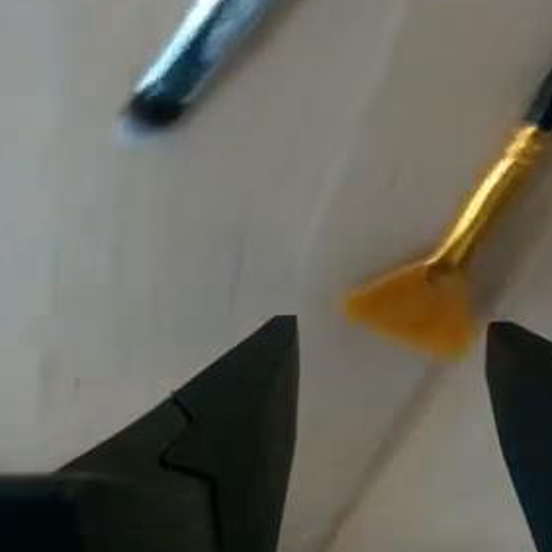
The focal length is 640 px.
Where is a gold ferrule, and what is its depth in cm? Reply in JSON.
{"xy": [507, 177], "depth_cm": 9.8}
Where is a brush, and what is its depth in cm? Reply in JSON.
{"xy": [233, 4], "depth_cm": 8.3}
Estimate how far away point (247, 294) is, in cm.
11.6
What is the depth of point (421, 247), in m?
0.107
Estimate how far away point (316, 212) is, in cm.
10.4
